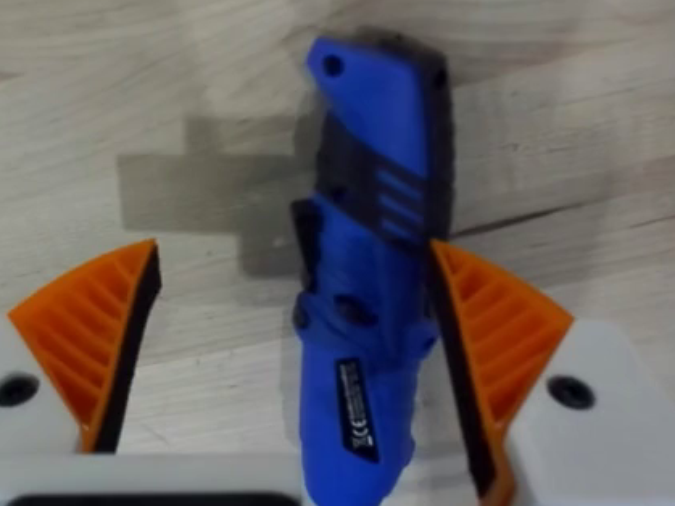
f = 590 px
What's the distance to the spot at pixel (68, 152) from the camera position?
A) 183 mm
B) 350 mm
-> A
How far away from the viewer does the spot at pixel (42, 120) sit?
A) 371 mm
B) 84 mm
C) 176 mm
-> C
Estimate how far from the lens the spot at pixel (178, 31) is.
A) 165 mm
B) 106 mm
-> A
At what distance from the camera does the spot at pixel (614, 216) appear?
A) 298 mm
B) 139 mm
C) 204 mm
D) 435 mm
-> C
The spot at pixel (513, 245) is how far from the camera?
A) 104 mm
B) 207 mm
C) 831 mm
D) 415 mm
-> B
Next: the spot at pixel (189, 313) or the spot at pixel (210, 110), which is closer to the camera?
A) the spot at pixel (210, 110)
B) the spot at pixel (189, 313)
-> A
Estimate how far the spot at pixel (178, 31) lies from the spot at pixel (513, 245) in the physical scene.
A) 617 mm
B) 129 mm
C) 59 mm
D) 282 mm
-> B
